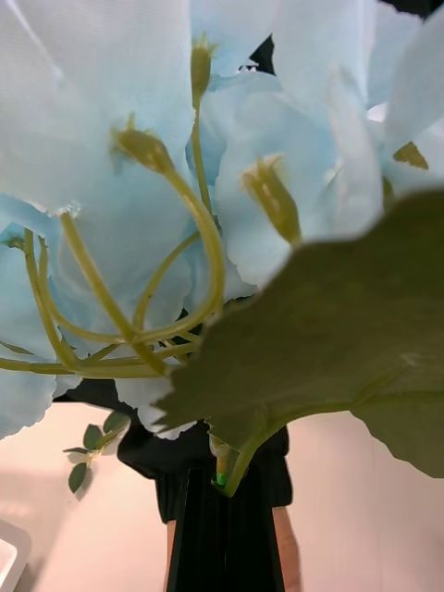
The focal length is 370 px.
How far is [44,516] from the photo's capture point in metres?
0.53

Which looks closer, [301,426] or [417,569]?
[417,569]

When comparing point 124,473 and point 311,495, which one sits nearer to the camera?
point 311,495

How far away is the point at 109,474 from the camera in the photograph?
0.53 metres

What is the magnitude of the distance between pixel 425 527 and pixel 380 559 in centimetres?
5.3

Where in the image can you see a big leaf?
[334, 351]

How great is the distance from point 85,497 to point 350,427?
383 millimetres

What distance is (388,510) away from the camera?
36.5 cm

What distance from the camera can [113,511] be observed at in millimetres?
487

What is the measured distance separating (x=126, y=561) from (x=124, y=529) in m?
0.04

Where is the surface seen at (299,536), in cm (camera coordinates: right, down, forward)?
(8.7, 25.3, 38.0)

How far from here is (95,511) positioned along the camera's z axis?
1.634 ft

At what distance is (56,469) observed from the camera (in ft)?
1.90

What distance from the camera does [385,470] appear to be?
39.1cm

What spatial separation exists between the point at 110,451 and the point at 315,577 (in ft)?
1.11

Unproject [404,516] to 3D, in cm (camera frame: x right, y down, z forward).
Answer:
(18.5, 21.7, 35.6)

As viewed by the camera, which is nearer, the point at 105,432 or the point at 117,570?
the point at 117,570

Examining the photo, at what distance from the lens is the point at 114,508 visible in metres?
0.49
